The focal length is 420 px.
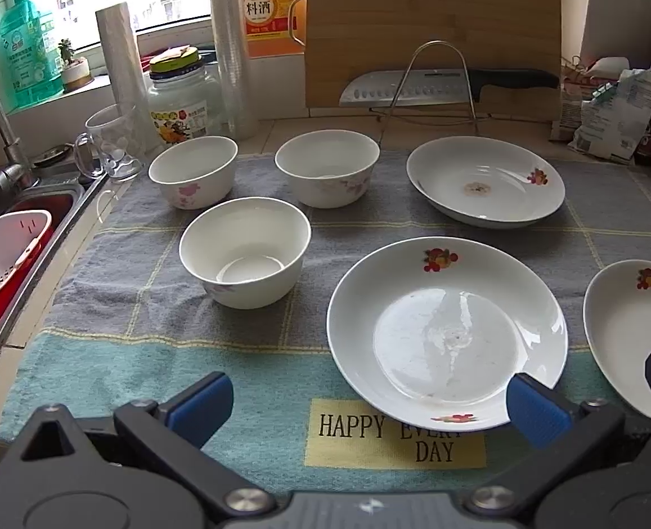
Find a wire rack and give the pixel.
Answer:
(404, 77)

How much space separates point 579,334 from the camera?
0.300m

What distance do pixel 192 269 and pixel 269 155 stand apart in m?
0.260

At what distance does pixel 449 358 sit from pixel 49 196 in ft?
2.088

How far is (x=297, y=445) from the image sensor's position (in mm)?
260

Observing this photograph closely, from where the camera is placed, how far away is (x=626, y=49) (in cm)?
47.9

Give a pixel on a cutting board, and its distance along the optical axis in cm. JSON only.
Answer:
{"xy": [432, 23], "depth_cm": 47.0}

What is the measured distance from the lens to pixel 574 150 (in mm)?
527

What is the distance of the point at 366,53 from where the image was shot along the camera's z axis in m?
0.494

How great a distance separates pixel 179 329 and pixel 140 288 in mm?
74

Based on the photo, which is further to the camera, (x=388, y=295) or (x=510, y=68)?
(x=510, y=68)

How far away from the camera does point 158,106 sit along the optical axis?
0.521m

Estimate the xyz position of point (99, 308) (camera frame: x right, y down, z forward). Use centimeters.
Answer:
(-22.2, 4.0, 36.5)

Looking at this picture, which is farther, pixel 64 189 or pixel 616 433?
pixel 64 189

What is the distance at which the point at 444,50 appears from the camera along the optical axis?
476 mm

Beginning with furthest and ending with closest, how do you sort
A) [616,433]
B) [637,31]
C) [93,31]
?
[93,31]
[637,31]
[616,433]

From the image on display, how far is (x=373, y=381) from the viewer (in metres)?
0.277

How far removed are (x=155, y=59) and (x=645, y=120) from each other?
70.4 centimetres

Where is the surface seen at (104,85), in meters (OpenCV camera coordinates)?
(-0.389, -0.308, 0.604)
